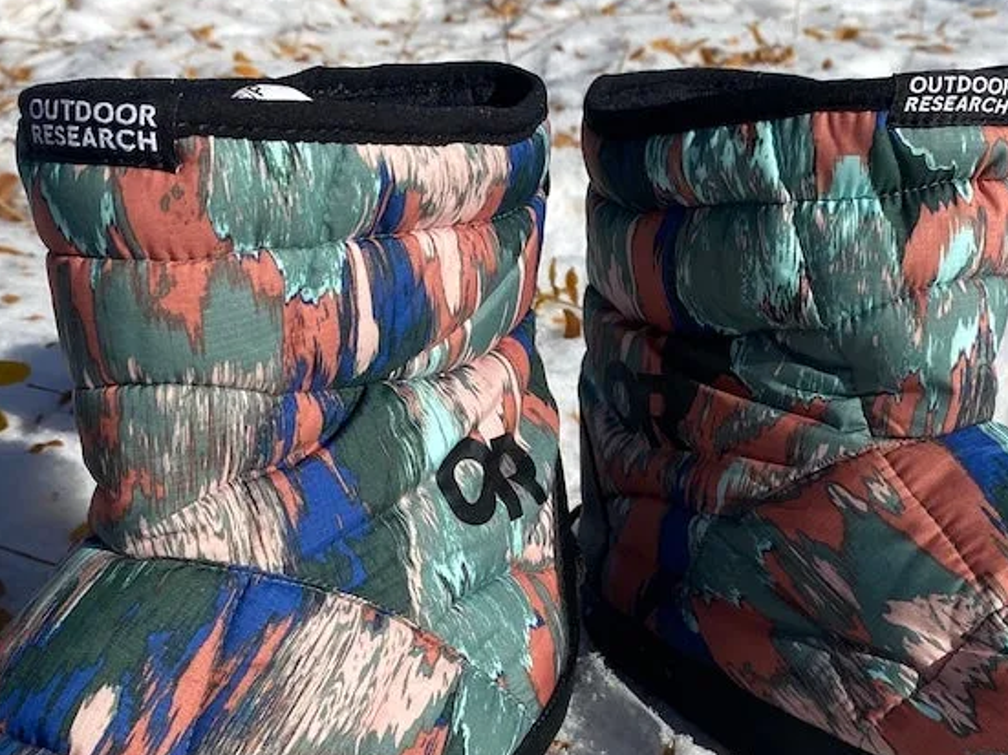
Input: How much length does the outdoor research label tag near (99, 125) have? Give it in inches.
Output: 1.3
